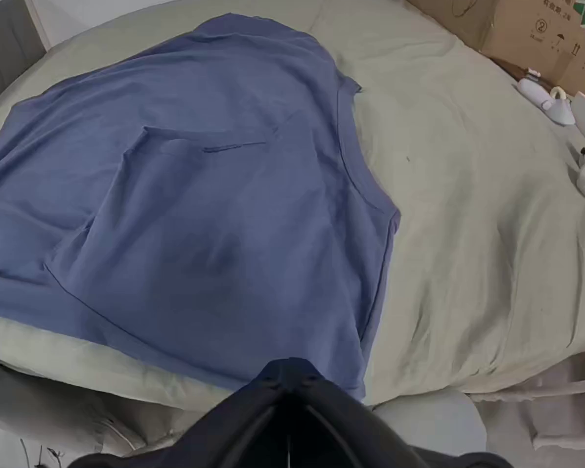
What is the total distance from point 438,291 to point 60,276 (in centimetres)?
28.6

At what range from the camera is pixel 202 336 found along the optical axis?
6.20 inches

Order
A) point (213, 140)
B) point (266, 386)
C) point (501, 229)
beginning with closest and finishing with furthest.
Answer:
1. point (266, 386)
2. point (501, 229)
3. point (213, 140)

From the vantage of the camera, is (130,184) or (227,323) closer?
(227,323)

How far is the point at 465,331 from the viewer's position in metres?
0.158

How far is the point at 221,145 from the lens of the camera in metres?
0.246

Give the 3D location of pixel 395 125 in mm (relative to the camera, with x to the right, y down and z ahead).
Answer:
(107, -114, 266)

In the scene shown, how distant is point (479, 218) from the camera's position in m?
0.205

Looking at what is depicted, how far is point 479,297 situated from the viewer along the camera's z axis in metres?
0.168

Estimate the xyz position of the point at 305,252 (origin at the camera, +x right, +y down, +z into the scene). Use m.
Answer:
(0.009, 0.013, 0.187)

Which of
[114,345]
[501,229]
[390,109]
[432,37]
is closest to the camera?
[114,345]

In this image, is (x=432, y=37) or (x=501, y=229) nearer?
(x=501, y=229)

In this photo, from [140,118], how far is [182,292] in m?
0.235

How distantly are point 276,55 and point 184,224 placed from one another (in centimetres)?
30.6

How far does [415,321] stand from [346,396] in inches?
4.16

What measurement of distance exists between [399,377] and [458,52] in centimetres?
61.3

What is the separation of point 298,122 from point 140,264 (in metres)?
0.193

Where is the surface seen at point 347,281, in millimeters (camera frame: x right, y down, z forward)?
(36, 31, 176)

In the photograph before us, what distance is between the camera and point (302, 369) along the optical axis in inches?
3.72

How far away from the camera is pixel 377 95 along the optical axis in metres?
0.298

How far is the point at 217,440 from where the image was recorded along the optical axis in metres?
0.056

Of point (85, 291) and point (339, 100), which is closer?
point (85, 291)

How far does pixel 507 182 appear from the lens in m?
0.232
